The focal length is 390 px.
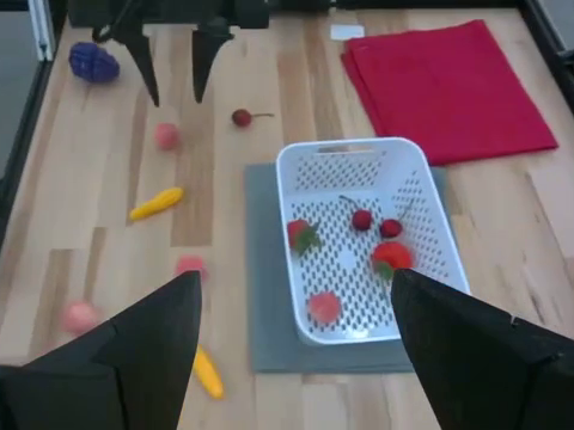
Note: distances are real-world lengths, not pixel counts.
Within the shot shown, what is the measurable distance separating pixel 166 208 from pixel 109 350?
0.397 m

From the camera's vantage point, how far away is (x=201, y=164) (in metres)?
0.472

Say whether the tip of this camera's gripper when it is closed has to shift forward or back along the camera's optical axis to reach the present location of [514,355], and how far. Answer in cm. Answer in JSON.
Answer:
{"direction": "back", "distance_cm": 4.5}

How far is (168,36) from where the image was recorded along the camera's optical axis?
0.570m

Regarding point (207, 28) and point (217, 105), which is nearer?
point (207, 28)

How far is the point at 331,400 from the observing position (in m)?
0.366

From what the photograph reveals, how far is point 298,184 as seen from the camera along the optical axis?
0.444 metres

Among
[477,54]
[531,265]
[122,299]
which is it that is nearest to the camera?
[122,299]

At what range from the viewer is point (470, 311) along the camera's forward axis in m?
0.080

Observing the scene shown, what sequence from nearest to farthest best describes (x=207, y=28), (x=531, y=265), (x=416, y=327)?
(x=416, y=327)
(x=207, y=28)
(x=531, y=265)

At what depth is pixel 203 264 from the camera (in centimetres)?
39.6

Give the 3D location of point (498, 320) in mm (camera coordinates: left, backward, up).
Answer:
(-40, -75, -20)

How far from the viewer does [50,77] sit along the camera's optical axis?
0.517 meters

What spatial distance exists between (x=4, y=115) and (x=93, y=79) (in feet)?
3.477

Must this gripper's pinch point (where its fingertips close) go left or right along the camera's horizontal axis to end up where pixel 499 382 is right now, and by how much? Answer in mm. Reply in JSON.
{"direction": "right", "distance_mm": 33}

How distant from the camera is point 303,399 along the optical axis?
1.193ft

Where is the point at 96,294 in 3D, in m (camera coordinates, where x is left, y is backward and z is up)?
(0.199, -0.389, -0.083)

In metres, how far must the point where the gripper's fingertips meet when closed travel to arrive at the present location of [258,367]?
0.282

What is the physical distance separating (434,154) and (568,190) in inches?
6.68

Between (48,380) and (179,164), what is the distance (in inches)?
17.70

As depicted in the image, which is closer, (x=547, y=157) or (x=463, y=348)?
(x=463, y=348)

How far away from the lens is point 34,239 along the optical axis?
1.342ft

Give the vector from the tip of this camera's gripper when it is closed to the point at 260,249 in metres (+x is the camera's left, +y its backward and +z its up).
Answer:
(0.033, -0.312, -0.018)

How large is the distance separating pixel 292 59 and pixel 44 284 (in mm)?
437

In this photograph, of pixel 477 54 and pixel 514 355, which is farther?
pixel 477 54

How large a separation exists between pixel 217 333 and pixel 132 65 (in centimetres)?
39.7

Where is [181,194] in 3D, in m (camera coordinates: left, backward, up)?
(0.123, -0.443, 0.024)
